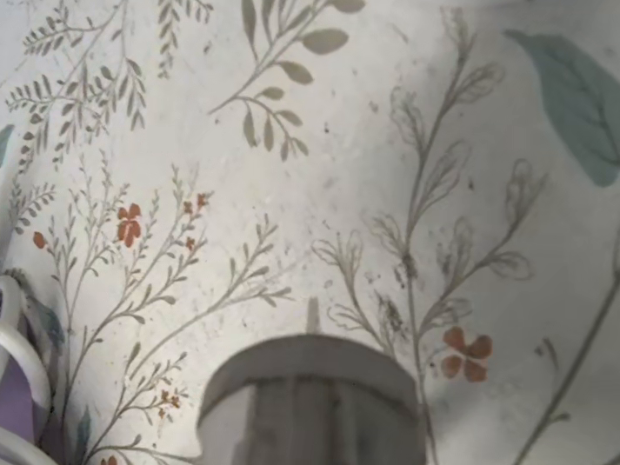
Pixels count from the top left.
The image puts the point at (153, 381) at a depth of 19.7 centimeters.
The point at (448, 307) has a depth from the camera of 12.9 centimeters.
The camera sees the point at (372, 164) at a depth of 14.3 centimeters.
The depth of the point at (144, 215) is 20.0 centimeters.
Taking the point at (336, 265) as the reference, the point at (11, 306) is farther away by 8.9 centimeters.
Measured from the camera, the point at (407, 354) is 13.5 centimeters away.
